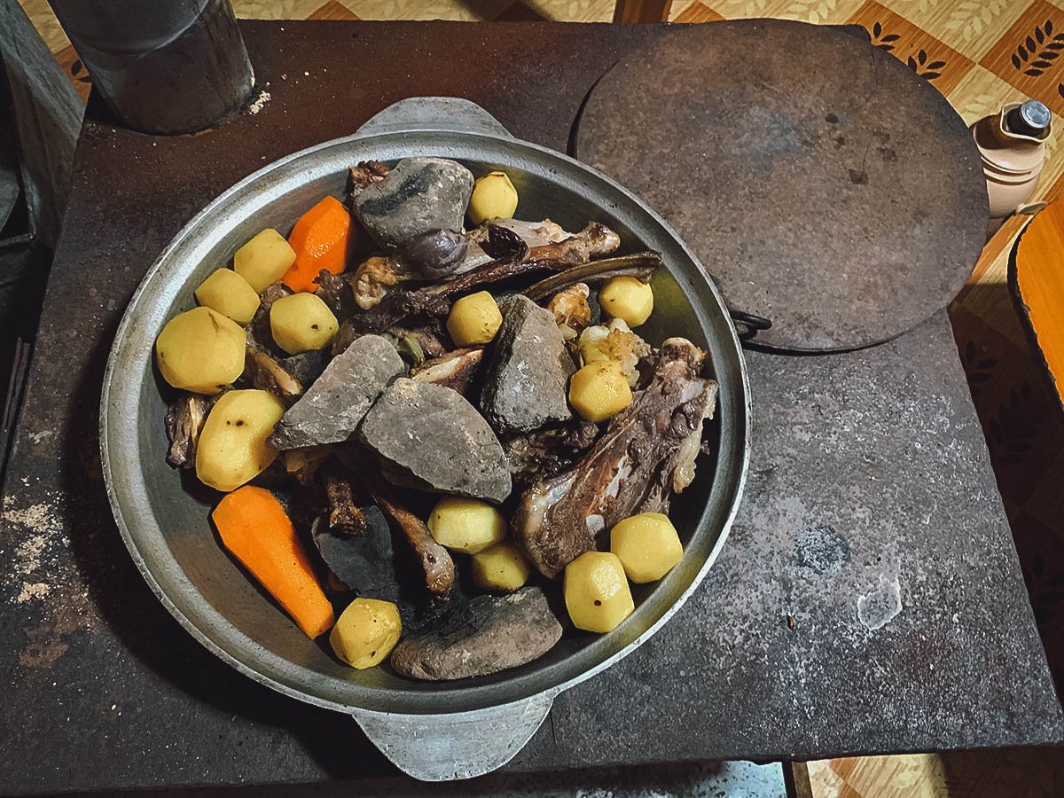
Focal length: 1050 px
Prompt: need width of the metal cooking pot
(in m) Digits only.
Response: 0.394

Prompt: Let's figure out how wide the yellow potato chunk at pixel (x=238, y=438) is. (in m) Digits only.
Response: 0.048

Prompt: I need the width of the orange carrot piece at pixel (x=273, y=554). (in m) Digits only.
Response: 0.037

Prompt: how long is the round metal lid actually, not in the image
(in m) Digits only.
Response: 0.332

